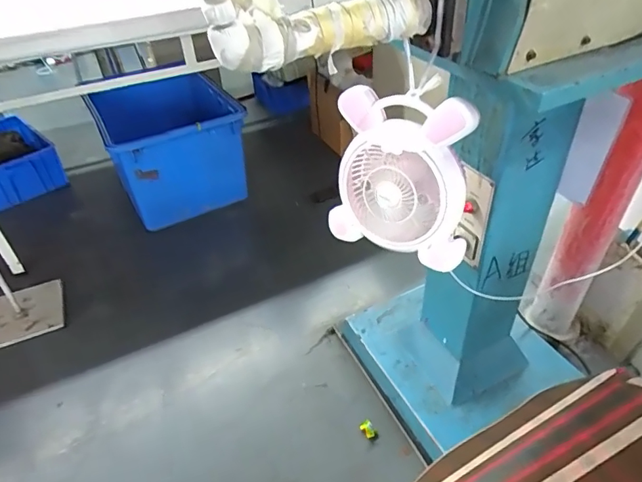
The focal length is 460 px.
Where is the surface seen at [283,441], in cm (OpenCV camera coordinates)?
(-10.2, 54.1, 124.6)

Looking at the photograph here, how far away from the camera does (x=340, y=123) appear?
226.6cm

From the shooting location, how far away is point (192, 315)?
6.040ft

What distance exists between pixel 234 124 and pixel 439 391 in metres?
1.28

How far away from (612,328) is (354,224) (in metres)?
0.96

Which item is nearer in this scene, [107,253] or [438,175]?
[438,175]

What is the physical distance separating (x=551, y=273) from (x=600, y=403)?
81.0 cm

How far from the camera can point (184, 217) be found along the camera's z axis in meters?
2.01

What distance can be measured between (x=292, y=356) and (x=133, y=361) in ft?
1.64

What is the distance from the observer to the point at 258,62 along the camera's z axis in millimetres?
546

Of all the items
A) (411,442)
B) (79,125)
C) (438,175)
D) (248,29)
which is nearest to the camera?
(248,29)

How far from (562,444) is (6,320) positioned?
1.73 m

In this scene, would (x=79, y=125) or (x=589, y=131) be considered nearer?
(x=589, y=131)

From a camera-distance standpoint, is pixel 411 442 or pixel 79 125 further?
pixel 79 125

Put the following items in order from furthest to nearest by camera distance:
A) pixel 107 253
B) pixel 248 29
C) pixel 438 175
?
pixel 107 253 → pixel 438 175 → pixel 248 29

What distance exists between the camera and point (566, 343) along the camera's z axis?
1.40 m

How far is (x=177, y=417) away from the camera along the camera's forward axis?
130.8cm

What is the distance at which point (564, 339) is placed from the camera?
139.9 cm

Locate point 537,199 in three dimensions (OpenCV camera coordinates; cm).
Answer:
(43.4, -8.3, 92.4)

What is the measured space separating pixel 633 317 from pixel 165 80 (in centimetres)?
162.3

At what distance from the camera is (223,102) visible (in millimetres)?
1864

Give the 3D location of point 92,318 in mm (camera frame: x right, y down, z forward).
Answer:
(-903, 304, 1823)

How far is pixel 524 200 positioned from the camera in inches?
35.84
